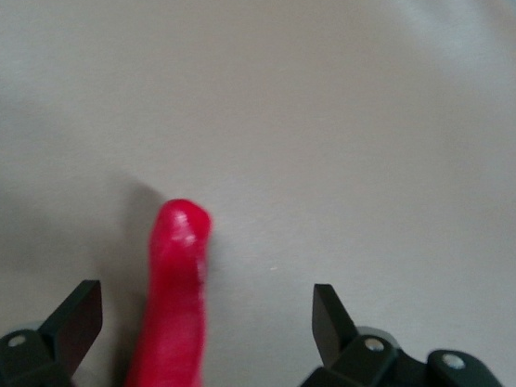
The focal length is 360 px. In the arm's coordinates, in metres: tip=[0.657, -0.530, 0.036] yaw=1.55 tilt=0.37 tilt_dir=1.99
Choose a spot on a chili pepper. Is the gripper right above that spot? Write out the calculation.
Chili pepper: pixel (174, 308)
Going straight down, the gripper lands at: (203, 299)
Offset right in the picture: about -0.014 m
Offset up in the picture: about -0.002 m
Picture right, in the arm's axes = (cos(yaw), sin(yaw)) = (cos(1.55), sin(1.55)) = (0.021, 1.000)
Picture up, in the arm's axes = (-sin(yaw), cos(yaw)) = (-1.000, 0.021)
Move = offset right * picture right + offset up * picture up = -0.014 * (0.021, 1.000) + (-0.002) * (-1.000, 0.021) = (0.002, -0.014) m
Target = tip + move = (0.657, -0.530) + (0.002, -0.014) = (0.659, -0.544) m
Length of the move = sqrt(0.002^2 + (-0.014)^2) = 0.014 m
Lined up (within 0.02 m)? 0.014 < 0.02, so yes
